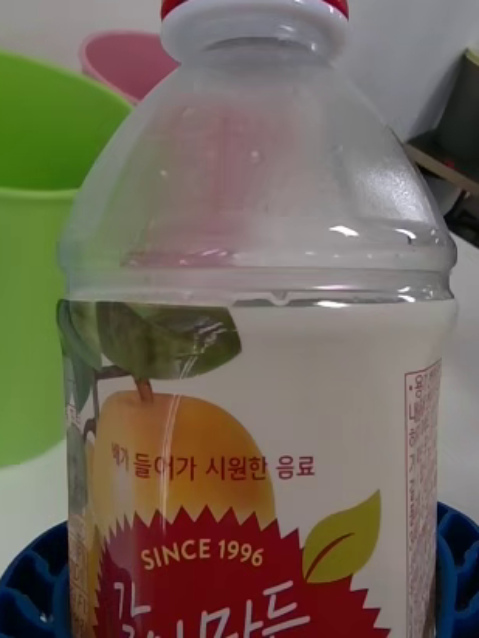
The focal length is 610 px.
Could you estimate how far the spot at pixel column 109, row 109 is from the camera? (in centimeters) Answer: About 38.9 cm.
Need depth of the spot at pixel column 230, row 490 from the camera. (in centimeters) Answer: Around 7.6 cm.
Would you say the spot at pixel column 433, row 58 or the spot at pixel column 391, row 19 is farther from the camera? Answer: It would be the spot at pixel column 433, row 58.
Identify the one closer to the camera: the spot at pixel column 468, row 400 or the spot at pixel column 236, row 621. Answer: I'd say the spot at pixel column 236, row 621.
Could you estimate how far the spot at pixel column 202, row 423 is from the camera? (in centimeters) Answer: Looks like 7.6 cm.
